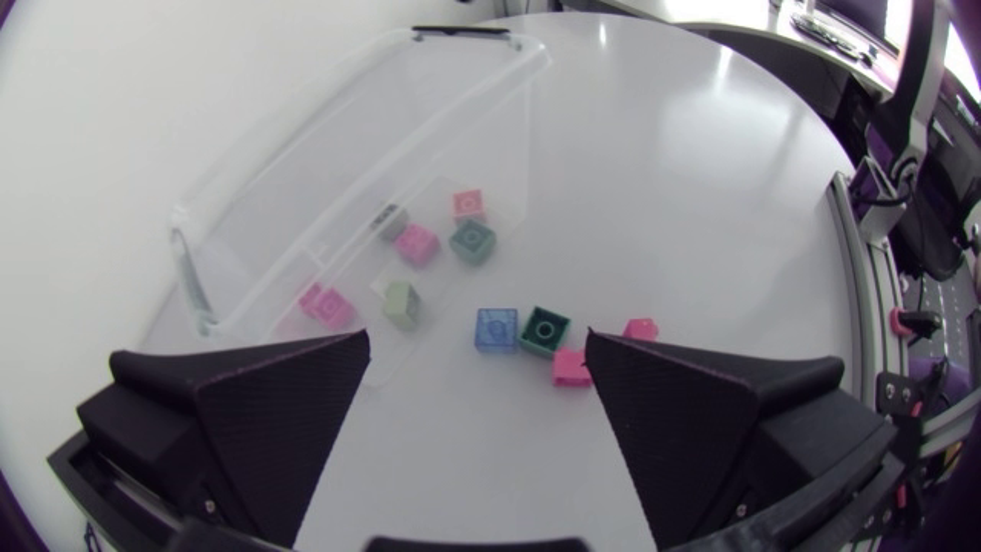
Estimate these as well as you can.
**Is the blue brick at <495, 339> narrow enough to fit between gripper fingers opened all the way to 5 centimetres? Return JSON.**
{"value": true}

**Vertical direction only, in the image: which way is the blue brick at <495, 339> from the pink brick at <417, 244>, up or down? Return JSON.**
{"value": "down"}

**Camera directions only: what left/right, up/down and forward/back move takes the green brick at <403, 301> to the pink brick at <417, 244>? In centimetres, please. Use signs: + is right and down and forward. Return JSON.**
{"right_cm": 1.3, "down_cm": -4.0, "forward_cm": -1.7}

